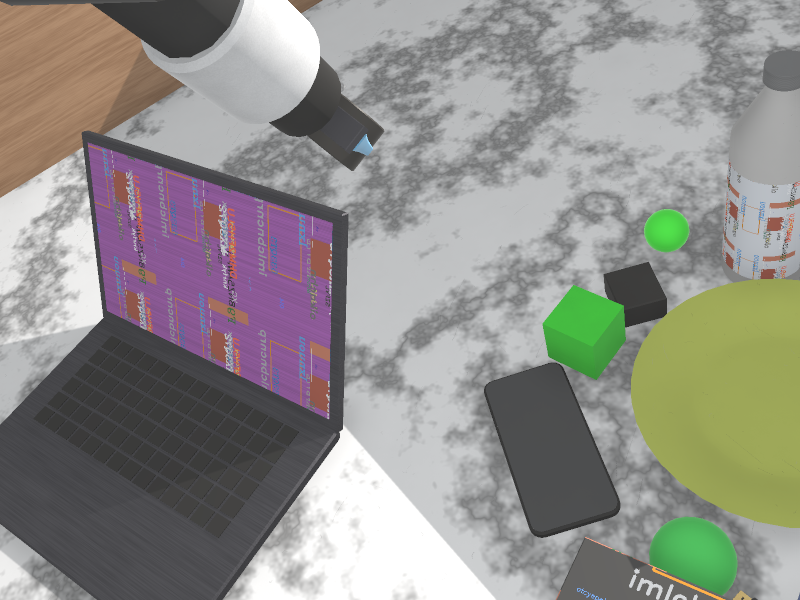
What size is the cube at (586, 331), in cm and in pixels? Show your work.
True size: about 6.8 cm
Endpoints: (550, 314), (620, 347)
Size in pixels = sqrt((620 - 550)^2 + (347 - 314)^2) = 77 px
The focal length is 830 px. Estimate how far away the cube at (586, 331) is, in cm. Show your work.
Distance = focal length * true size / size in pixels = 830 * 6.8 / 77 = 73.3 cm
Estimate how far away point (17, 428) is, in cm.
81.6
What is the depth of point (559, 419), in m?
0.68
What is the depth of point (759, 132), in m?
0.61
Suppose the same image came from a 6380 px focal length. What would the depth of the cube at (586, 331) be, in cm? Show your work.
Distance = focal length * true size / size in pixels = 6380 * 6.8 / 77 = 563.4 cm
